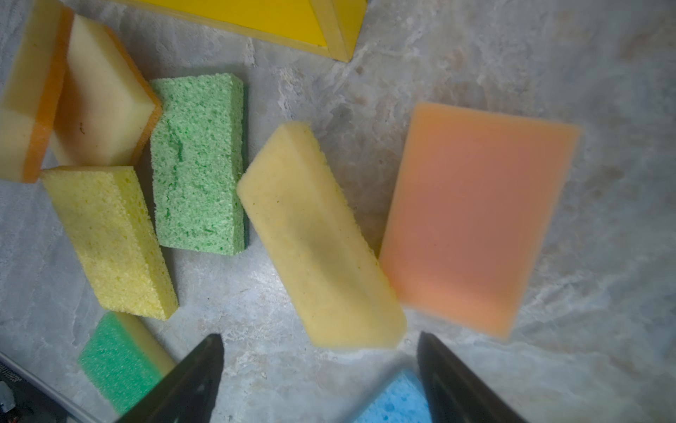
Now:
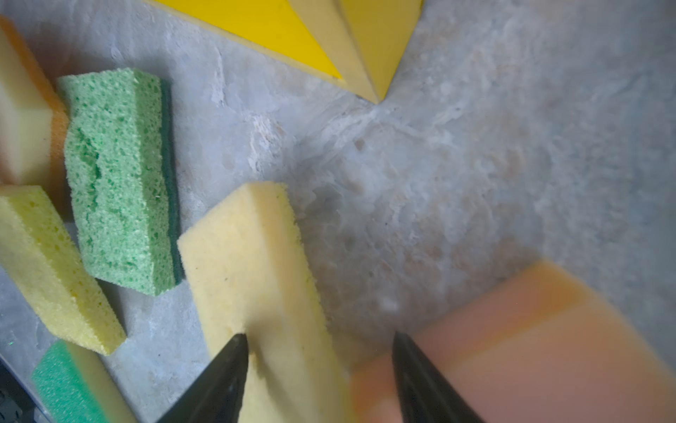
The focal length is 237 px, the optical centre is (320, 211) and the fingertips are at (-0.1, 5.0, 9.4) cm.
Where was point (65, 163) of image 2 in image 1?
[150, 149]
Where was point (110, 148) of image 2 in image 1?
[201, 135]
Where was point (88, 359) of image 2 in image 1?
[136, 327]
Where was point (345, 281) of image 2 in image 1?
[363, 173]
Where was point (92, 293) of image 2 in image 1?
[158, 263]
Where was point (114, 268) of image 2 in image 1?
[192, 236]
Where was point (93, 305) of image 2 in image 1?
[159, 273]
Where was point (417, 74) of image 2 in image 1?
[390, 16]
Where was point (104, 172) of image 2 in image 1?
[191, 155]
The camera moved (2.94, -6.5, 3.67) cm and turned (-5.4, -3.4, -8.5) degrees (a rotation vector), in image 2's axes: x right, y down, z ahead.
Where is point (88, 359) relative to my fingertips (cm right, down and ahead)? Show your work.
Match in image 1: (136, 327)
Lens distortion: small
With the camera's turn undone = (136, 327) rotated by (5.4, 3.4, 8.5) degrees = (151, 271)
Shift in y = 271 - 359 = -88 px
Pixels from centre = 271 - 211 = 60 px
Depth = (focal length × move down - pixels from centre × move ahead) / shift = (237 × (-6.5) - 60 × 3.67) / (-88) = (-1540.5 - 220.2) / (-88) = -1760.7 / (-88) = 20.0 cm
Right of the camera ≈ -19.6 cm
Down from the camera ≈ 11.7 cm
Offset = (right, down, depth) - fingertips = (-19.6, 11.7, 20.0) - (-0.1, 5.0, 9.4) = (-19.5, 6.7, 10.6) cm
Between the fingers? no
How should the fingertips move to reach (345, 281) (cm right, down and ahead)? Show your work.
Match in image 1: (363, 173)
Lens distortion: small
With the camera's turn undone = (363, 173) rotated by (5.4, 3.4, 8.5) degrees = (386, 157)
Shift in y = 157 - 281 = -124 px
Pixels from centre = 157 - 211 = -54 px
Depth = (focal length × move down - pixels from centre × move ahead) / shift = (237 × (-6.5) - (-54) × 3.67) / (-124) = (-1540.5 - (-198.18)) / (-124) = -1342.32 / (-124) = 10.8 cm
Right of the camera ≈ 1.2 cm
Down from the camera ≈ 3.0 cm
Offset = (right, down, depth) - fingertips = (1.2, 3.0, 10.8) - (-0.1, 5.0, 9.4) = (1.3, -2.0, 1.4) cm
Between the fingers? no
